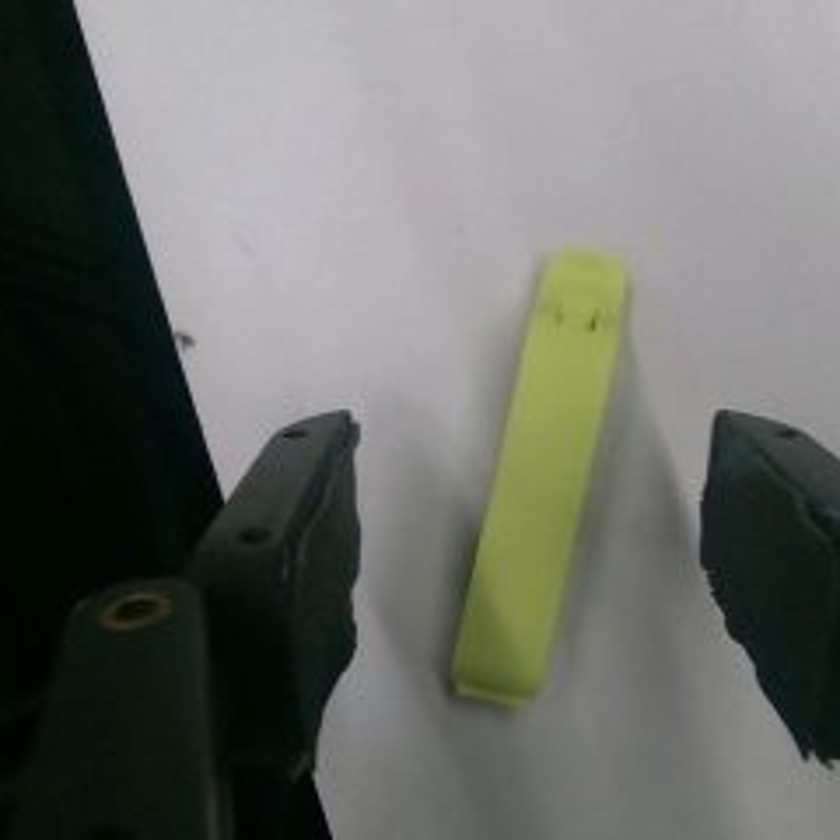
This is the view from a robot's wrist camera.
width across the yellow-green plastic strip at x=540, y=481 (metres) = 0.013
the yellow-green plastic strip at x=540, y=481 estimated length (metres) = 0.068
the yellow-green plastic strip at x=540, y=481 depth (from camera) (metres) = 0.109
